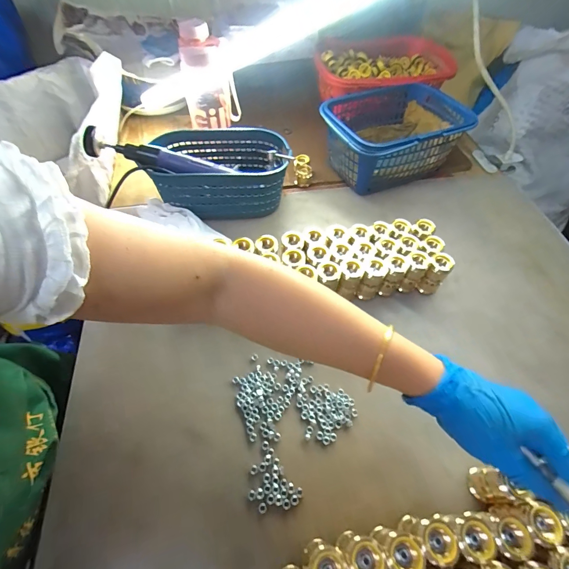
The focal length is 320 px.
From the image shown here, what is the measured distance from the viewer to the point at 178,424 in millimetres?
349

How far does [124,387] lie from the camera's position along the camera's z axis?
0.360m

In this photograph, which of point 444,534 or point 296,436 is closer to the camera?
point 444,534

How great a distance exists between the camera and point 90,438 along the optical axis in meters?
0.330

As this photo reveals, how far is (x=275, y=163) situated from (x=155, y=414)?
0.420 meters

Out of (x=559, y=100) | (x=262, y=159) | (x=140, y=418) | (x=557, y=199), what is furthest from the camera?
(x=557, y=199)

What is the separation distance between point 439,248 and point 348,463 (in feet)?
1.002

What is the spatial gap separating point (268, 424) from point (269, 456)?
1.27 inches

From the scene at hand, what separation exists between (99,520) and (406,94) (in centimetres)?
78.2

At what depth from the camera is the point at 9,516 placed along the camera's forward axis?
0.262 meters

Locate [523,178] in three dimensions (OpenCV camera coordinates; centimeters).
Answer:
(62.4, -27.6, 82.2)

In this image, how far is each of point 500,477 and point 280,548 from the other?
0.721ft

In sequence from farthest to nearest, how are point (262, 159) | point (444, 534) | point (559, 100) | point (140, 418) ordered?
1. point (559, 100)
2. point (262, 159)
3. point (140, 418)
4. point (444, 534)

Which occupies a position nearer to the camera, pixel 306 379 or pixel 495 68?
pixel 306 379

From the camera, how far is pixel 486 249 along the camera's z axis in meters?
0.506

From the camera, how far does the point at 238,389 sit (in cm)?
37.7

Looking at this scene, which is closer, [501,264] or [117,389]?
[117,389]

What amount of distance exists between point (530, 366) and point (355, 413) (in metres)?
0.251

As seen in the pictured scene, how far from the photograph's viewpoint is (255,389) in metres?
0.377

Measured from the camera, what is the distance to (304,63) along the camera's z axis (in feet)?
2.400

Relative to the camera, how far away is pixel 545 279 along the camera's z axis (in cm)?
48.6

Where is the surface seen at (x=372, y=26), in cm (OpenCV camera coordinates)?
(19.4, -57.2, 69.9)

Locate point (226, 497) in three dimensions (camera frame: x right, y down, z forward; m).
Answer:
(-0.058, 0.214, 0.317)
